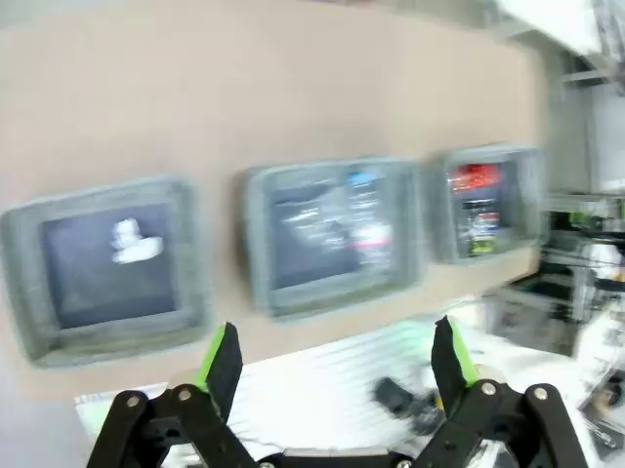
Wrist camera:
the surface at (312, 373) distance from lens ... 30.4 inches
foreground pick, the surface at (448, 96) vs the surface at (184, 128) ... the surface at (184, 128)
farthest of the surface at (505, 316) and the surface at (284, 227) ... the surface at (505, 316)
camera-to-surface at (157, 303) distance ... 19.1 inches
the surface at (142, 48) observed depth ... 16.6 inches
